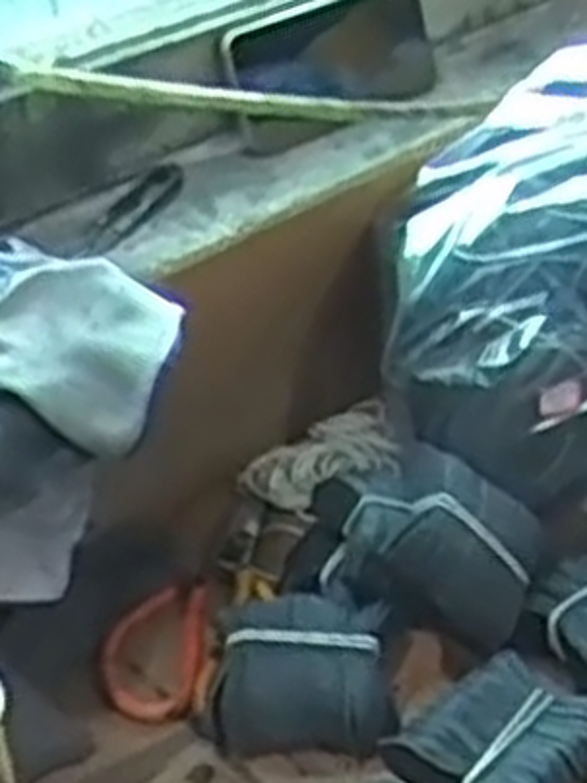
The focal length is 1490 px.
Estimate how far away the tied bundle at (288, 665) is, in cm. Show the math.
Edges: (201, 723), (398, 723)
Real span ≈ 9.8 cm
Span in pixels = 398 - 201 = 197 px
Distance from the camera = focal length * real span / span in pixels = 1490 * 9.8 / 197 = 74.1 cm
